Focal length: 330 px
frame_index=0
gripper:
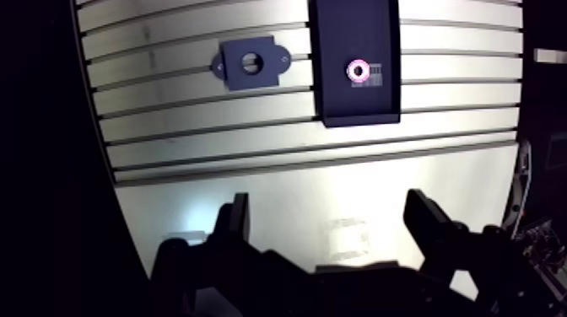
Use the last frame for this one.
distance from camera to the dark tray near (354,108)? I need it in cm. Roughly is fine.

I'd say 50 cm.

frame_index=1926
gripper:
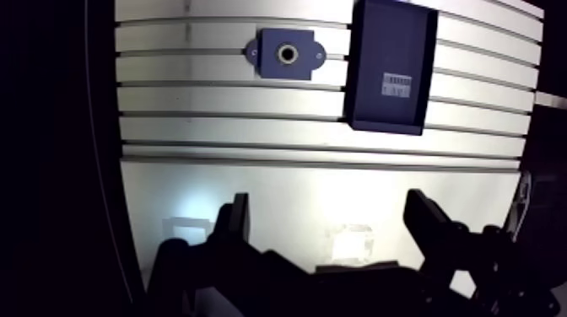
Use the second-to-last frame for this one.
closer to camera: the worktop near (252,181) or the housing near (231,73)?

It looks like the housing is nearer.

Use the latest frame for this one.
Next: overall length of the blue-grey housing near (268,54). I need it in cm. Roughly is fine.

12 cm.

